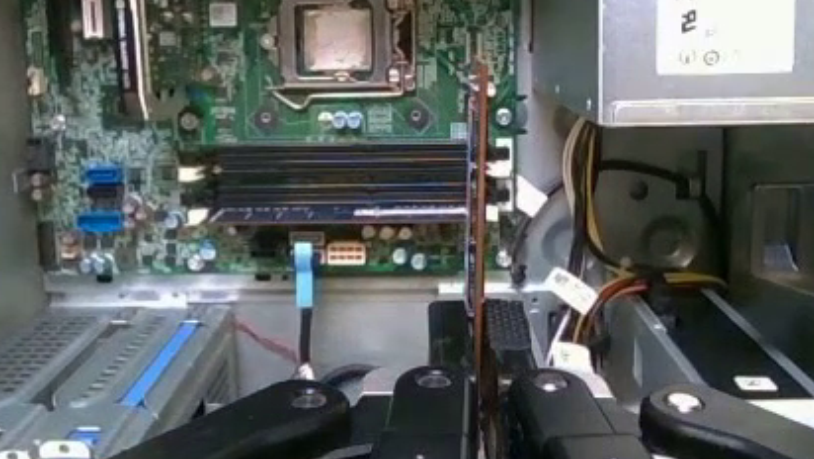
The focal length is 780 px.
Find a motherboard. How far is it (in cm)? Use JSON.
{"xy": [269, 4], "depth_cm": 38.5}
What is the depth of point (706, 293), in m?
0.361
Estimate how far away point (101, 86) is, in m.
0.389
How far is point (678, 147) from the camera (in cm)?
40.0
